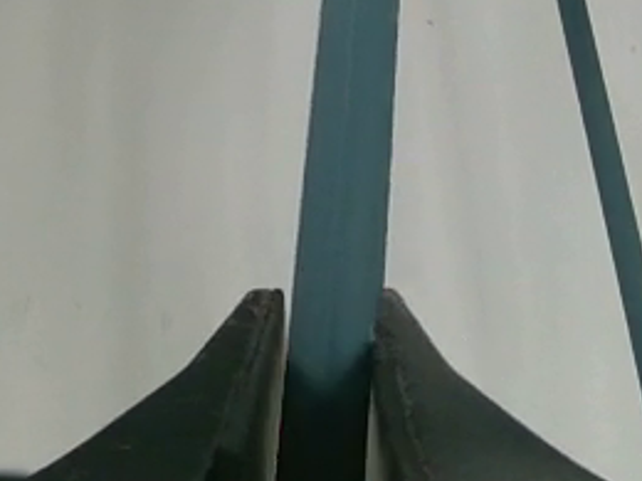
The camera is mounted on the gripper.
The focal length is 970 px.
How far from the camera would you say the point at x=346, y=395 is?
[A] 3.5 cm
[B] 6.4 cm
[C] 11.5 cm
C
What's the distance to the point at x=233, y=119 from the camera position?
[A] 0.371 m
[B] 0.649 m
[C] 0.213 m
B
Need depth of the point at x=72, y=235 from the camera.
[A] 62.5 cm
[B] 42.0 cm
A
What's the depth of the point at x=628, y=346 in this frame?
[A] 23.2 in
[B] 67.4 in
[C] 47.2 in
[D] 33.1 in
A
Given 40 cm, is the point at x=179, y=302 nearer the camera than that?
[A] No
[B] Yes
A
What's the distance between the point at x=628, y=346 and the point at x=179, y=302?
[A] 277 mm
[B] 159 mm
A
